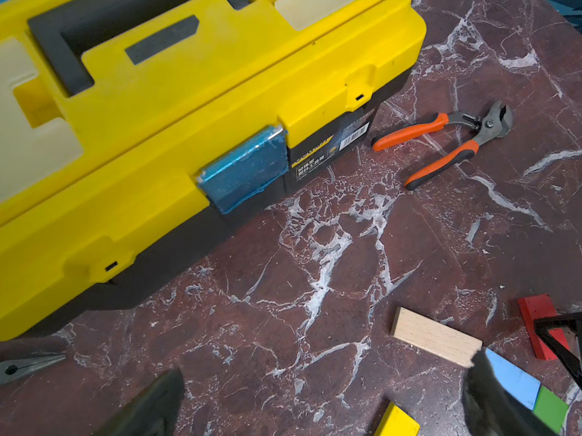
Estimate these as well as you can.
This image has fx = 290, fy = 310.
what depth is the red block at [536, 306] at
Measure in cm. Answer in a sentence. Looking through the camera, the red block at [536, 306] is about 31.3 centimetres away.
Need the left-right offset of the red block at [536, 306] wrt the fingertips. Measure in cm. Answer in a sentence. The lateral shift required before the jaws line up with the red block at [536, 306] is 23.6 centimetres to the right.
Operator question: is the light-blue block at [516, 381] on the right of the gripper? Answer yes or no. Yes.
